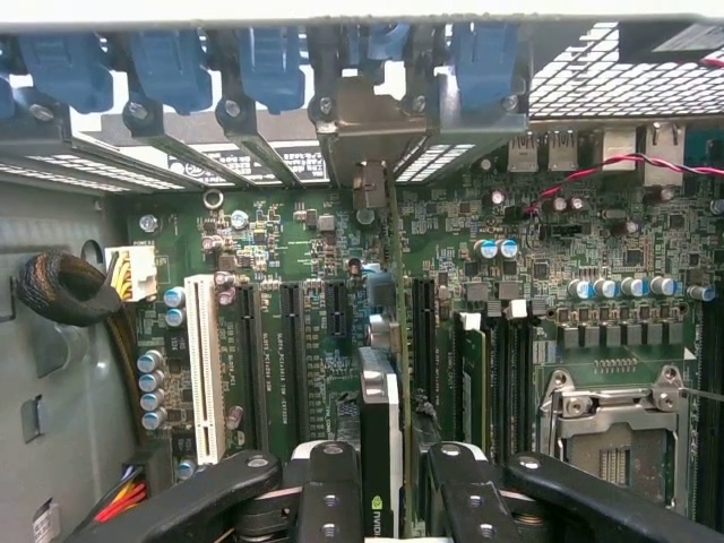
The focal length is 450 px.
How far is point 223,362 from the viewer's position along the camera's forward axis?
21.1 cm

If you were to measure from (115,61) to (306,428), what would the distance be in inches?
6.79

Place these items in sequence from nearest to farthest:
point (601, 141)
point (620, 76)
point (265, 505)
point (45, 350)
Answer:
point (265, 505) < point (620, 76) < point (45, 350) < point (601, 141)

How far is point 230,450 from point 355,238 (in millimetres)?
119

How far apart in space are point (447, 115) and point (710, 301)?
0.649 feet

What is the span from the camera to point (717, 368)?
0.219 metres

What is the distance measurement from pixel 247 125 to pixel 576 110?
125mm

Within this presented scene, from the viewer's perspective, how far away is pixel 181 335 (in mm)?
208

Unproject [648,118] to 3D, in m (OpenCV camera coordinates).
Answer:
(0.114, -0.063, 0.174)

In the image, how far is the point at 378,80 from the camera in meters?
0.097

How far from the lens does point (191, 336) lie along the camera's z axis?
0.656ft

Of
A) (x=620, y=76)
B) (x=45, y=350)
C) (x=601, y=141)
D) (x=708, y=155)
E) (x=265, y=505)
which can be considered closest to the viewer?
(x=265, y=505)

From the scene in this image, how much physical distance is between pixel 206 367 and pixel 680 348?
0.229 meters

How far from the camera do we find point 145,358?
0.672 feet

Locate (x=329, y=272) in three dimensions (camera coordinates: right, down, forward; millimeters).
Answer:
(-15, -2, 210)

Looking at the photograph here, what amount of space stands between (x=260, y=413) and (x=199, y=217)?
97 millimetres

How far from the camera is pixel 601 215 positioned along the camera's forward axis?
0.690 ft

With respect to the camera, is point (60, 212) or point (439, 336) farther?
point (439, 336)

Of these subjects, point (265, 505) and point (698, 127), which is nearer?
point (265, 505)

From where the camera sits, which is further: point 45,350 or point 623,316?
point 623,316

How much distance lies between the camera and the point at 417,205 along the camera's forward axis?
0.208 m

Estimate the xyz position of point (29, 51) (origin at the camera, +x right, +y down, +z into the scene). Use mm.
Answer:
(-62, -42, 82)

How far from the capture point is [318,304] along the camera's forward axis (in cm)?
21.1
